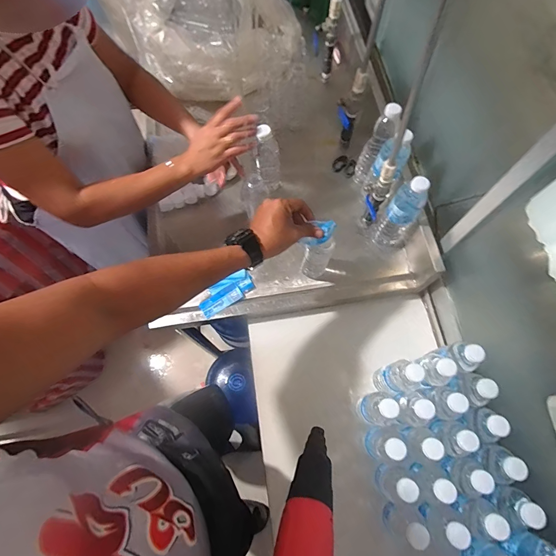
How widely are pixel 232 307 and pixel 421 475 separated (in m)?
0.48

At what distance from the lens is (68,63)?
0.62 meters

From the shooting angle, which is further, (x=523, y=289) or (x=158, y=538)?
(x=523, y=289)

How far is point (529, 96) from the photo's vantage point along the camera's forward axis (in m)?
0.64

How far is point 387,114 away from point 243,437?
1.31 meters

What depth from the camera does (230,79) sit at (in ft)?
3.14

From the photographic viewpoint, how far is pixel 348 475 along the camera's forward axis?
0.67 meters

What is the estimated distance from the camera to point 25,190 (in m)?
0.58

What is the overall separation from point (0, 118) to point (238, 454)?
1373 millimetres

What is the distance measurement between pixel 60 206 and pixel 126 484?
49.2 cm

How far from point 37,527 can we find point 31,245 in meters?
1.03

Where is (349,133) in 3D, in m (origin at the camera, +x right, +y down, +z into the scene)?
(0.195, -0.391, 0.906)

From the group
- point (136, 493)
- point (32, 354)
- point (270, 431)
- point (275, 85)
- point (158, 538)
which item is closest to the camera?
point (32, 354)

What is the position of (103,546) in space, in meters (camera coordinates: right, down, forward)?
(-0.157, 0.241, 0.300)

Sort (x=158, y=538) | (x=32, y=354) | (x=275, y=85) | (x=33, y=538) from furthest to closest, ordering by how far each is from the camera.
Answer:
(x=275, y=85) > (x=158, y=538) > (x=32, y=354) > (x=33, y=538)

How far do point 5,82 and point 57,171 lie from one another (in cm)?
15.1

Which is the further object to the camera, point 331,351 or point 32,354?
point 331,351

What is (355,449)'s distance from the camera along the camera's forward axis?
677 mm

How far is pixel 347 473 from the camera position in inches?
26.45

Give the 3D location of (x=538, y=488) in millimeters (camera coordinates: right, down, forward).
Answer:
(508, 412, 651)

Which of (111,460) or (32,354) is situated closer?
(32,354)

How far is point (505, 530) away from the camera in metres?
0.49

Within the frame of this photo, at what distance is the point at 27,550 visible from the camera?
21.8 centimetres
